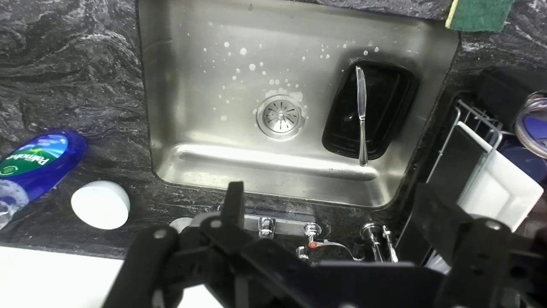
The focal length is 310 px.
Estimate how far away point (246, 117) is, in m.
0.758
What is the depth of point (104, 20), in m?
0.536
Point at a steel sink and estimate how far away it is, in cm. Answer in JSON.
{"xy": [192, 102], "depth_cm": 74.7}
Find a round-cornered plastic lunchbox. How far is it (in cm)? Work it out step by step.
Pixel: (386, 100)
Endpoints: (348, 157), (389, 64)
Size in pixels = √((389 - 348)² + (157 - 64)²) = 102 px
Real size ≈ 23.1 cm
Distance = focal length · real size / size in pixels = 310 · 23.1 / 102 = 70.2 cm
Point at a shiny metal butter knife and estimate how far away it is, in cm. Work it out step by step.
Pixel: (361, 100)
Endpoints: (360, 67), (364, 166)
Size in pixels = √((364 - 360)² + (166 - 67)²) = 99 px
Real size ≈ 23.5 cm
Distance = focal length · real size / size in pixels = 310 · 23.5 / 99 = 73.6 cm
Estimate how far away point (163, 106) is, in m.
0.700
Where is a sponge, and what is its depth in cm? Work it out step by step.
Pixel: (483, 15)
Endpoints: (447, 16), (507, 16)
Size in pixels = 507 - 447 = 60 px
Real size ≈ 8.7 cm
Distance = focal length · real size / size in pixels = 310 · 8.7 / 60 = 45.0 cm
